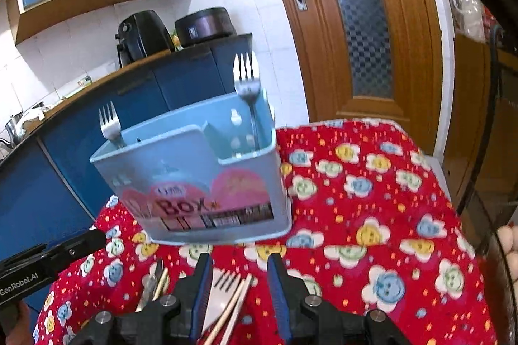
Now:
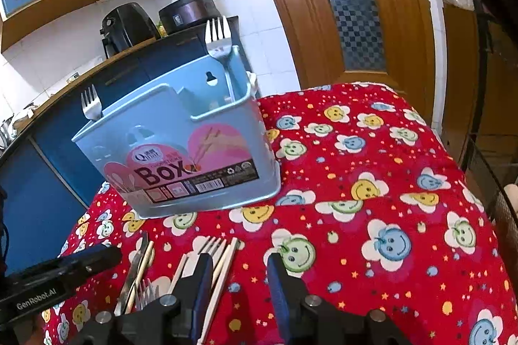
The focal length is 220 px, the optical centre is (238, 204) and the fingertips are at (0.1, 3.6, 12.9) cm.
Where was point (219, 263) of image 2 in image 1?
[234, 297]
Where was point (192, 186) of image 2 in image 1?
[209, 220]
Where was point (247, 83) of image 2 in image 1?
[272, 128]
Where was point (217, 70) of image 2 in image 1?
[243, 111]
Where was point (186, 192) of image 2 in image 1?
[202, 224]
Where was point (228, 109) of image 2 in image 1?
[255, 158]
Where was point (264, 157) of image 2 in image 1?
[280, 200]
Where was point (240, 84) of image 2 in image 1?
[265, 129]
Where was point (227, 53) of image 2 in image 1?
[254, 95]
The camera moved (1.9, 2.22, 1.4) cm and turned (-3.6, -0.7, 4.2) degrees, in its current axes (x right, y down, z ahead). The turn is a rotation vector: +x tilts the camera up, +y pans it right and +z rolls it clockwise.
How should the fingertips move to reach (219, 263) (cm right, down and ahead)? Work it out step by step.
In image 1: (234, 297)
Lens distortion: small
Without the rotation = (234, 297) rotated by (3.6, 0.7, -4.2) degrees = (243, 281)
Disparity in x = 243 - 219 = 24 px
Pixels from centre = 243 - 238 = 5 px
Depth = (focal length · move right - pixels from centre · move ahead) / disparity = (220 · 1.9 - 5 · 1.4) / 24 = (418 - 7) / 24 = 411 / 24 = 17.1 cm
Right of the camera = (x - centre x) · depth / focal length = (219 - 238) · 17.1 / 220 = -1.5 cm
Down from the camera = (y - centre y) · depth / focal length = (263 - 204) · 17.1 / 220 = 4.6 cm
Offset = (right, down, depth) - fingertips = (-1.5, 4.6, 17.1) - (0.1, 3.6, 12.9) = (-1.6, 1.0, 4.2) cm
Between the fingers? no
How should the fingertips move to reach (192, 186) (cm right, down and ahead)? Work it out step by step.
In image 1: (209, 220)
Lens distortion: small
Without the rotation = (209, 220) rotated by (3.6, 0.7, -4.2) degrees = (213, 208)
Disparity in y = 208 - 186 = 22 px
Pixels from centre = 208 - 204 = 4 px
Depth = (focal length · move down - pixels from centre · move ahead) / disparity = (220 · 2.22 - 4 · 1.4) / 22 = (488.4 - 5.6) / 22 = 482.8 / 22 = 21.9 cm
Right of the camera = (x - centre x) · depth / focal length = (192 - 238) · 21.9 / 220 = -4.6 cm
Down from the camera = (y - centre y) · depth / focal length = (186 - 204) · 21.9 / 220 = -1.8 cm
Offset = (right, down, depth) - fingertips = (-4.6, -1.8, 21.9) - (0.1, 3.6, 12.9) = (-4.7, -5.4, 9.0) cm
Between the fingers? no
